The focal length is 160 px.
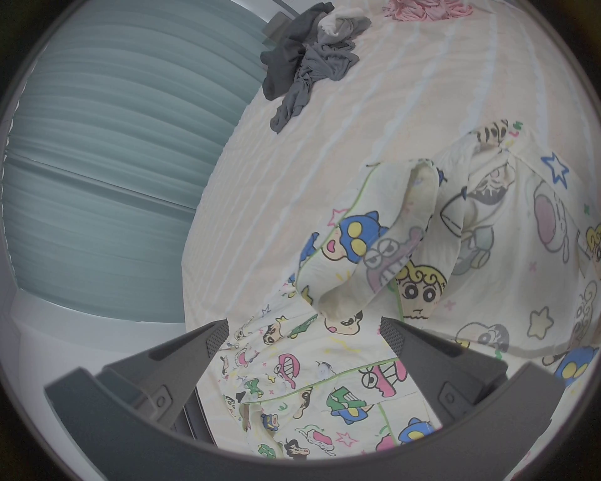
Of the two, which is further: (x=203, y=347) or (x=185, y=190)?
(x=185, y=190)

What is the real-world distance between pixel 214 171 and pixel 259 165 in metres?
0.69

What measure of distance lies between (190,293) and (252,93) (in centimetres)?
143.5

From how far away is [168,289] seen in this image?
4.849 feet

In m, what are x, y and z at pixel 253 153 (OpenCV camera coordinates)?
(-0.142, -0.261, 0.439)

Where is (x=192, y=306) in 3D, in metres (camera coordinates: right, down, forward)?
(-0.472, 0.287, 0.596)

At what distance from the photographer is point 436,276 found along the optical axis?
8.6cm

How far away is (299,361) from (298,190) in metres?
0.23

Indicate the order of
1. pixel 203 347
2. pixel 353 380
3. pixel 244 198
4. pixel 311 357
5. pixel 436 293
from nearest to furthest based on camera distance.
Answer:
pixel 203 347 < pixel 436 293 < pixel 353 380 < pixel 311 357 < pixel 244 198

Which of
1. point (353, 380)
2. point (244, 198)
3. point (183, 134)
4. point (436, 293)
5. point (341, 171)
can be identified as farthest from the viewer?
point (183, 134)

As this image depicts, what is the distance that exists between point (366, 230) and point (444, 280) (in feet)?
0.21

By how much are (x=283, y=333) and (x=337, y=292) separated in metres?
0.11

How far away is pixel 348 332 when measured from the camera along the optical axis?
13.3 centimetres

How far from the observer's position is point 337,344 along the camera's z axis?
0.14 metres

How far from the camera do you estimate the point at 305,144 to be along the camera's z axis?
0.846 feet

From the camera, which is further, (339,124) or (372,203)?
(339,124)

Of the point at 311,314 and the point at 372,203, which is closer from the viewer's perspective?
the point at 372,203

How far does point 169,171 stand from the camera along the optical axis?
958 mm

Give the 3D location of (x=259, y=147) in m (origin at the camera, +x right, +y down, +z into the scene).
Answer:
(-0.118, -0.268, 0.419)

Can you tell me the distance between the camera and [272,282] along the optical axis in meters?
0.24

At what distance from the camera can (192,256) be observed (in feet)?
2.51

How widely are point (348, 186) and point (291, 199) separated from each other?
0.320 ft

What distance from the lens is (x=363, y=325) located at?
122 mm
